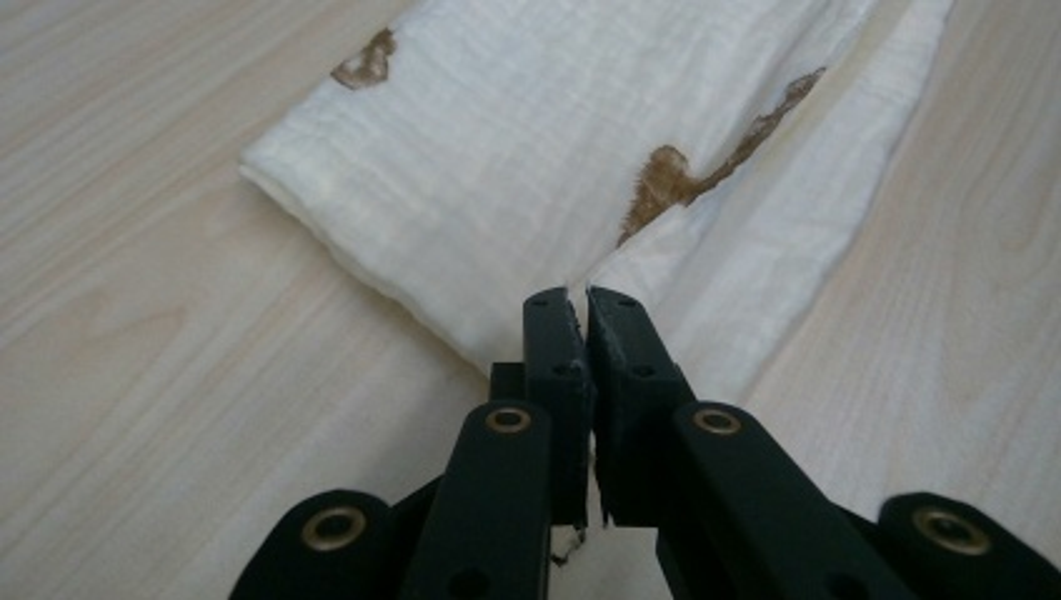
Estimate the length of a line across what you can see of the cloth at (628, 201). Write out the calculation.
Real size ≈ 16.1 cm
Edge pixels: (279, 201), (869, 201)
Apparent size = 869 - 279 = 590 px
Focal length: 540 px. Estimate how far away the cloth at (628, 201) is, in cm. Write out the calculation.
Distance from the camera = focal length · real size / apparent size = 540 · 16.1 / 590 = 14.7 cm
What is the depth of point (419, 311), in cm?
13.4
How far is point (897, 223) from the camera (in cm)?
15.1
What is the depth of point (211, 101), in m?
0.166
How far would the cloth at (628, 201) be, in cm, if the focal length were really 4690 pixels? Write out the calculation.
Distance from the camera = focal length · real size / apparent size = 4690 · 16.1 / 590 = 128.0 cm
